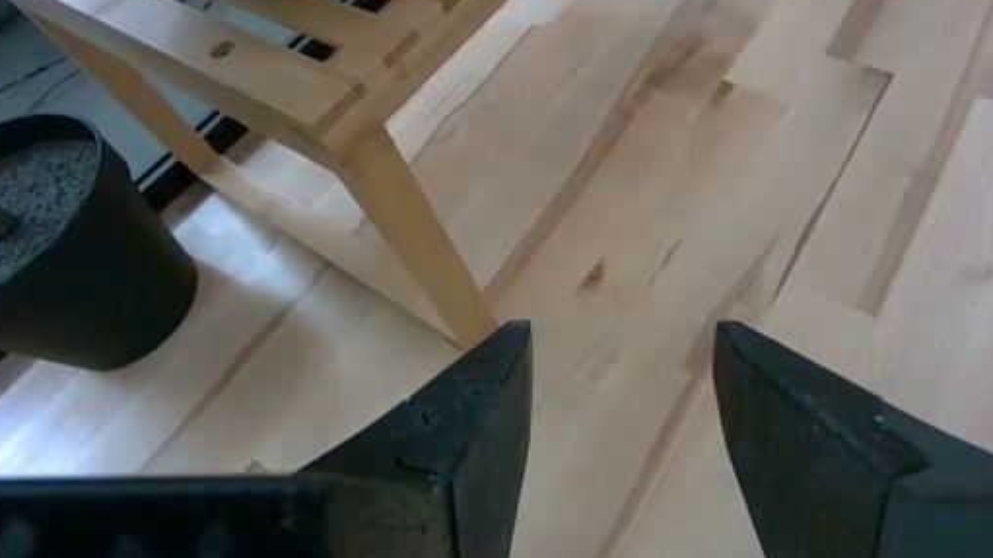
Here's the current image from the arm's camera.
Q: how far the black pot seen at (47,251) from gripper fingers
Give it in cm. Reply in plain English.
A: The black pot seen at (47,251) sits 28.3 cm from the gripper's fingertips.
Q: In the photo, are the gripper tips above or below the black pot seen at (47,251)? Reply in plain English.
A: In the photo, the gripper tips are below the black pot seen at (47,251).
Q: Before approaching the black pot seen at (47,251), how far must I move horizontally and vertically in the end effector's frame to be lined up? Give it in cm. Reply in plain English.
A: Aligning the claw with the black pot seen at (47,251) in the gripper frame takes 23.5 cm left and 4.2 cm down.
